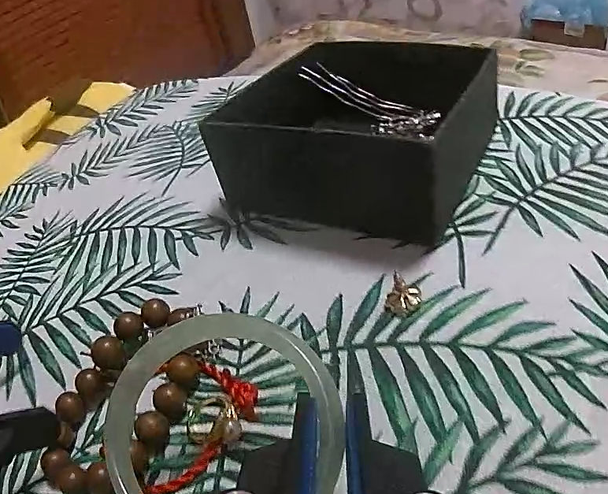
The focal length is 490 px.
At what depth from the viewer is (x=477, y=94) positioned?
22.9cm

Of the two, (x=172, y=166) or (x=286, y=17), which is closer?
(x=172, y=166)

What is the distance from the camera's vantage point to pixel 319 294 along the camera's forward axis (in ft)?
0.707

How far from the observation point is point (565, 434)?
138mm

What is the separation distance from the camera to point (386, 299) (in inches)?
8.09

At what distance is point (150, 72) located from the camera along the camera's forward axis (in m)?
1.176

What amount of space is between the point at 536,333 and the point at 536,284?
0.028 metres

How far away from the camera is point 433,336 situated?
184 millimetres

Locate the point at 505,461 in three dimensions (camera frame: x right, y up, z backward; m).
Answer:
(0.066, -0.069, -0.138)

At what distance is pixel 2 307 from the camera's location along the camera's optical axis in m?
0.266

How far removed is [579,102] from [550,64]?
950 millimetres

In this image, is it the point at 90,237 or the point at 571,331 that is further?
the point at 90,237

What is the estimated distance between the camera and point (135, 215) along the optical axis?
1.002 ft

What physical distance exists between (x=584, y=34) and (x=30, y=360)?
1.931m

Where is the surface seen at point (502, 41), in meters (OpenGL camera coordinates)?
(0.548, 0.596, -1.208)

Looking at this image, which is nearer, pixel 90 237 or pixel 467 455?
pixel 467 455

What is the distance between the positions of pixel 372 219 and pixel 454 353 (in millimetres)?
80

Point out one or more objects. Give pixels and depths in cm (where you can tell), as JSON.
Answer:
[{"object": "silver hair fork", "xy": [373, 102], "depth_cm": 32.0}, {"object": "small gold charm", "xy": [405, 295], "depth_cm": 19.9}, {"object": "pale green bangle", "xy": [176, 347]}, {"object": "black box", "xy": [357, 154], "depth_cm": 20.7}]
